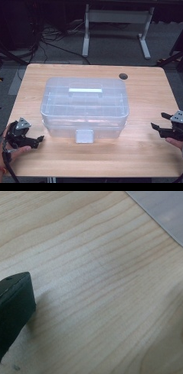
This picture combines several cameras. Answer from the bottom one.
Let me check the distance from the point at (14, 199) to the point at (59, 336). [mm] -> 110 mm
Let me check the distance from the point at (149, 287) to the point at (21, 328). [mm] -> 73 mm
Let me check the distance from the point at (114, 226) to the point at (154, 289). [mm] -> 53 mm
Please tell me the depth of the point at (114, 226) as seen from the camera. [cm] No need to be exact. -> 12 cm
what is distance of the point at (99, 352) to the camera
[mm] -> 88 mm
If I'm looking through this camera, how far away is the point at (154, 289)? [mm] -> 99 mm
